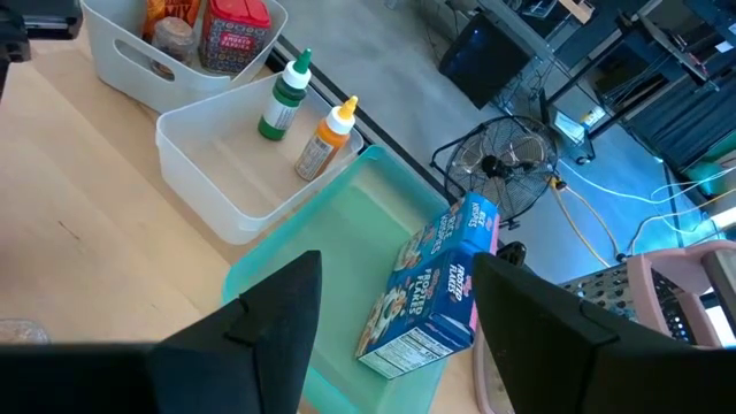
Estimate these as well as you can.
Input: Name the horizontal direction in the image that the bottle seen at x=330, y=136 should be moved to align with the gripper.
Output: Right
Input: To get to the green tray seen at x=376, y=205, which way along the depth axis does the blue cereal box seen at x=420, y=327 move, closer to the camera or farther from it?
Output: Farther
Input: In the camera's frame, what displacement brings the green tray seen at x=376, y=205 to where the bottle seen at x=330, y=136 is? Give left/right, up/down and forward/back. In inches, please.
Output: Left by 2.0 inches, up by 2.9 inches, back by 3.4 inches
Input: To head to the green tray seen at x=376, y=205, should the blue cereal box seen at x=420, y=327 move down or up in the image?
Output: Up
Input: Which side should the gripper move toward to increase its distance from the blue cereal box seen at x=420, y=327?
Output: Left
